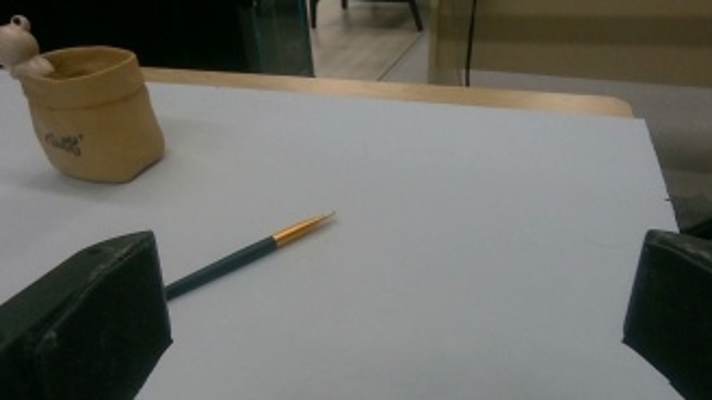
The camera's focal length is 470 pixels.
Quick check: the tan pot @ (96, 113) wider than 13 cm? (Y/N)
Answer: N
